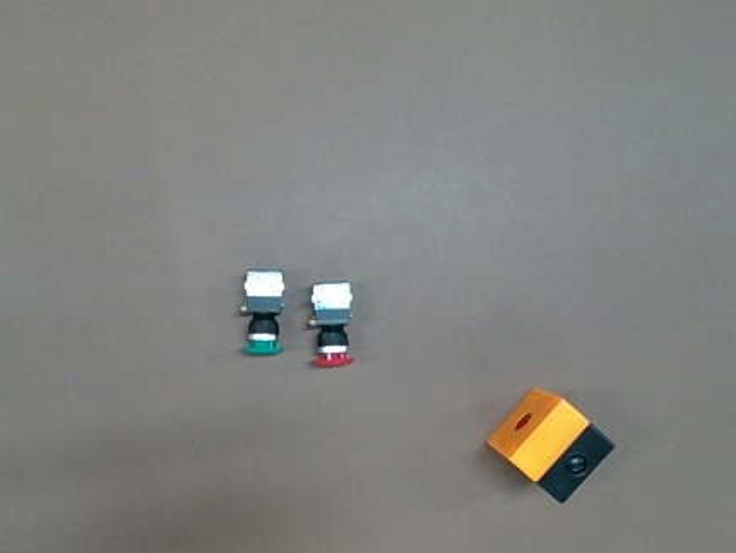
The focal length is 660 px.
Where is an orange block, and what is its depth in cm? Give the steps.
Pixel: (543, 425)
Edge pixels: (512, 461), (566, 401)
Span in the image = √((566 - 512)² + (461 - 401)²) = 81 px
Actual span ≈ 7.0 cm
Distance = focal length · actual span / span in the image = 660 · 7.0 / 81 = 57.0 cm
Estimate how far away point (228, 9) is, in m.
0.611
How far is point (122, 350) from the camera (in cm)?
64.5
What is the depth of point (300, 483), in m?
0.659
